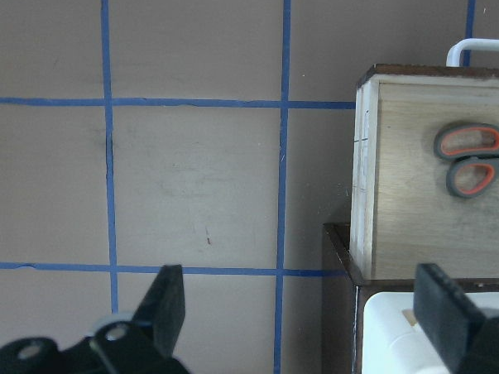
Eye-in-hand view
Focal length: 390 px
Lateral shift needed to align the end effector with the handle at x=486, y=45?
18.9 centimetres to the right
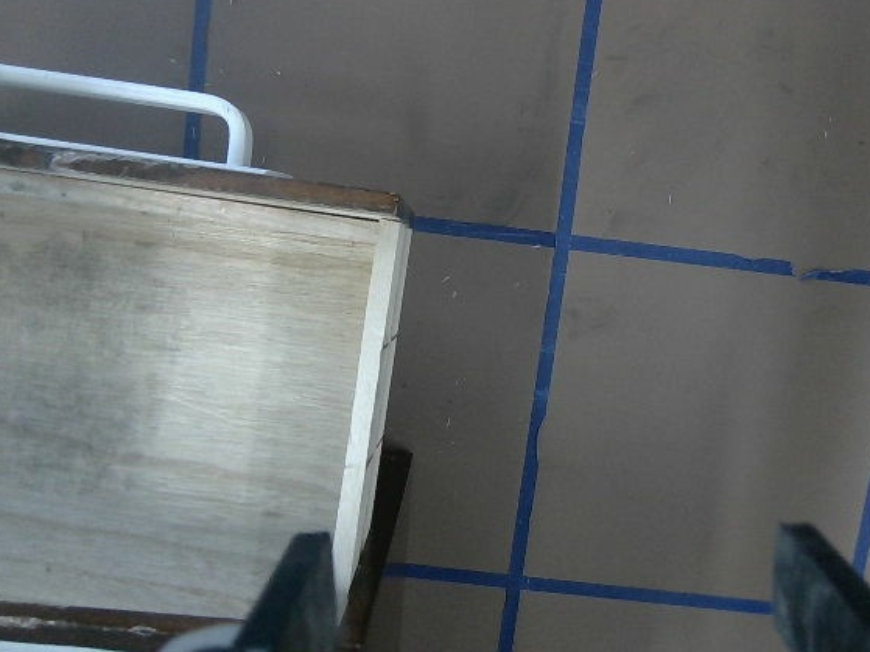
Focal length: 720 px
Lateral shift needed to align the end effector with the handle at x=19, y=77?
22.2 centimetres to the left
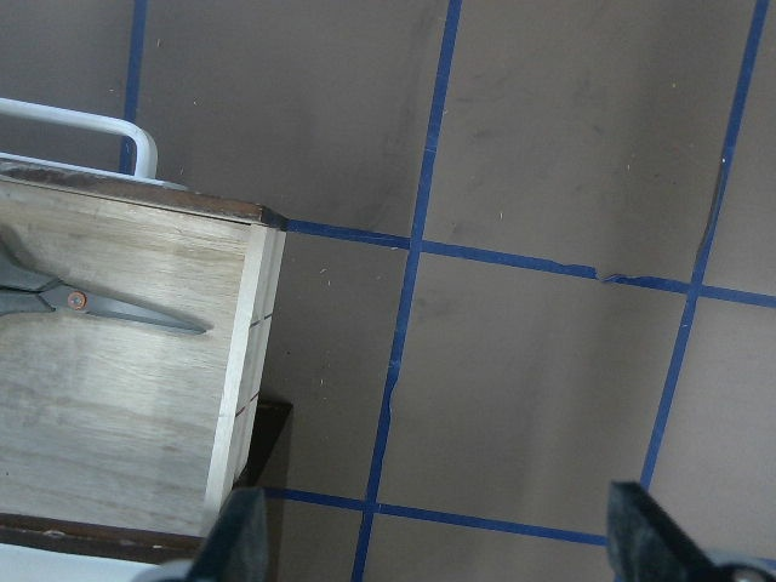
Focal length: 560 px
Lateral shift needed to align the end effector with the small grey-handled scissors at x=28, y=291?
24.0 centimetres to the left
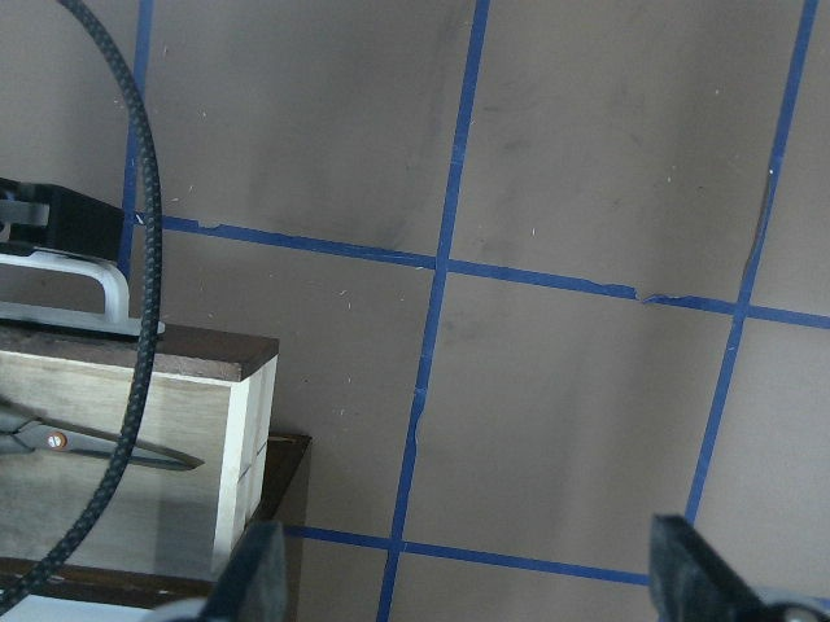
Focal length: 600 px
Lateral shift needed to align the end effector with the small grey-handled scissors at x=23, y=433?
23.6 centimetres to the left
